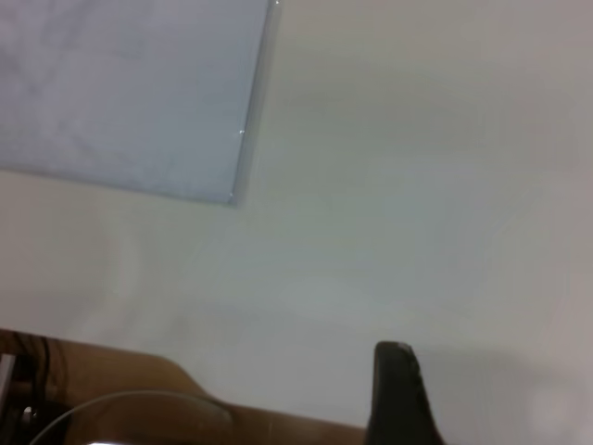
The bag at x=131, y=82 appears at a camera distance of 19.1 inches.
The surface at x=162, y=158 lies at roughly 18.5 inches from the camera.
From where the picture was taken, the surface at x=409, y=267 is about 17.0 inches away.
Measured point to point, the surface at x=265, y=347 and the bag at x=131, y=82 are 9.9 inches apart.
